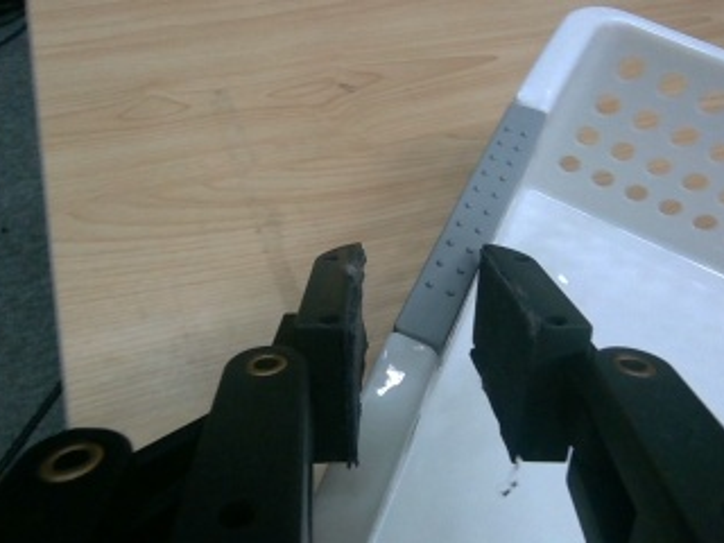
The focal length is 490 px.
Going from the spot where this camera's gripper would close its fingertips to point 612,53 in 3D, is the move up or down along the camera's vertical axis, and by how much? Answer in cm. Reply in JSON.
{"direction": "up", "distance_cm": 8.8}

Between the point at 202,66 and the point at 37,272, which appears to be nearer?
the point at 202,66

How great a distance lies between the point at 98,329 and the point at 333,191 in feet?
0.353

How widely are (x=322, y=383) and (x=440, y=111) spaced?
0.203m

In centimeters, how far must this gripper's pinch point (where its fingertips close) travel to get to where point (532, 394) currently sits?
4.0

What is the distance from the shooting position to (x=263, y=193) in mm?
214

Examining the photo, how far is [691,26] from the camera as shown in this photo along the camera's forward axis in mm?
314

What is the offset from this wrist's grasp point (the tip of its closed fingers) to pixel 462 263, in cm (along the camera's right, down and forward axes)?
(0.9, -0.8, -0.6)

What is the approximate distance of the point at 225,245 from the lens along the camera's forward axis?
7.87 inches

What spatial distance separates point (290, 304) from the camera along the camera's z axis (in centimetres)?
19.0

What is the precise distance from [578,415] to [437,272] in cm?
4.2

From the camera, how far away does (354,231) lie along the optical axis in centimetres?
20.8

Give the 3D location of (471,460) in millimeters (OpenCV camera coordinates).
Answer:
(39, 67, 172)

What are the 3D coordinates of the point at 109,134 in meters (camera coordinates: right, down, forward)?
(-0.114, -0.062, 0.224)

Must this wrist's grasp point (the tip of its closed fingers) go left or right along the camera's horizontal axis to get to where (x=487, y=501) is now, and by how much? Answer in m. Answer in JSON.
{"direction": "right", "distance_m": 0.030}

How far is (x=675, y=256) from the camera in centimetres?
21.9

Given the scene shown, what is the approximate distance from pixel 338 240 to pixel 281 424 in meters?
0.148

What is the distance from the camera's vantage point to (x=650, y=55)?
0.570 feet

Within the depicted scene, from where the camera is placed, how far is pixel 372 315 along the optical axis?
0.191 metres

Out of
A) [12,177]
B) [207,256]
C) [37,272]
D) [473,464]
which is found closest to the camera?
[473,464]

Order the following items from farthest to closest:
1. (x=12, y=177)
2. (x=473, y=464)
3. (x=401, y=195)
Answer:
(x=12, y=177) → (x=401, y=195) → (x=473, y=464)

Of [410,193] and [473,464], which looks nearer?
[473,464]

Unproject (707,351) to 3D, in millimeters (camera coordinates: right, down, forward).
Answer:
(145, 34, 201)

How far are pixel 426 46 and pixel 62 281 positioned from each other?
0.219 meters

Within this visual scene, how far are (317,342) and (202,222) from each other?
5.64 inches

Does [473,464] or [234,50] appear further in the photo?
[234,50]

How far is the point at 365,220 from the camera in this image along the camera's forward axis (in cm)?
21.2
